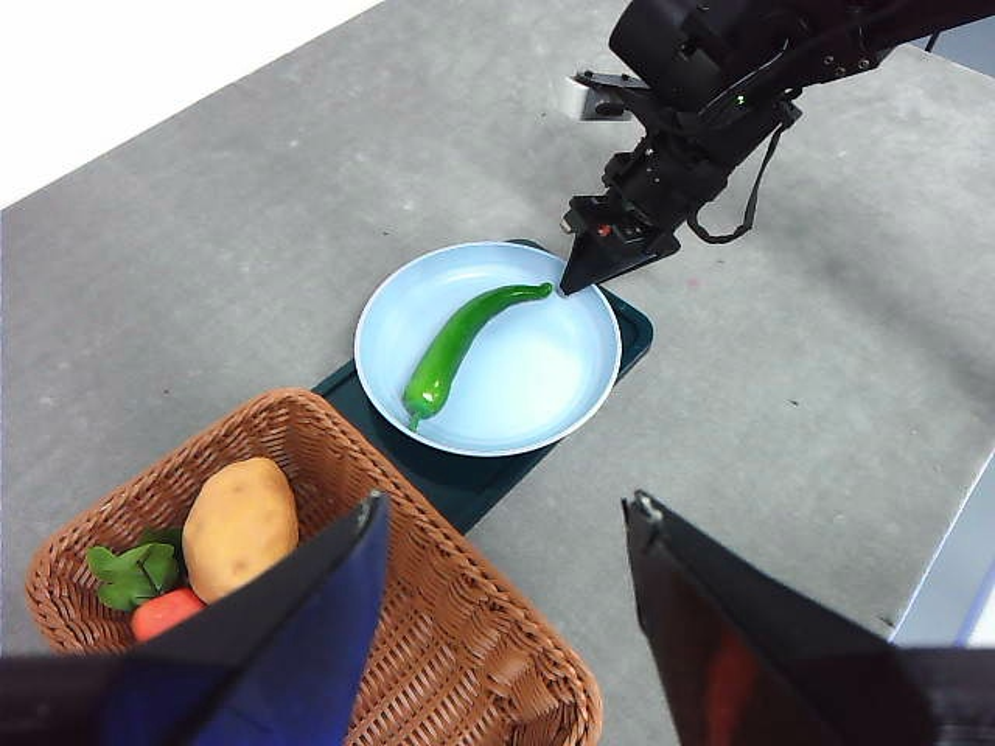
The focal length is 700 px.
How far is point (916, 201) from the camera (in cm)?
66.5
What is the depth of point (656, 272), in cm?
61.3
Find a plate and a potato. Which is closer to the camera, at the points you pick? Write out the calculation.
Plate: pixel (537, 373), depth ≈ 54.6 cm
Potato: pixel (240, 529), depth ≈ 40.3 cm
Compare the depths: 40.3 < 54.6
Closer: potato
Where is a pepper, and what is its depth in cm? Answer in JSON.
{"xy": [426, 392], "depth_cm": 50.6}
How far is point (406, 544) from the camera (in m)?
0.429
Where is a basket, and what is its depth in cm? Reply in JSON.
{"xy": [468, 667], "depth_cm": 41.8}
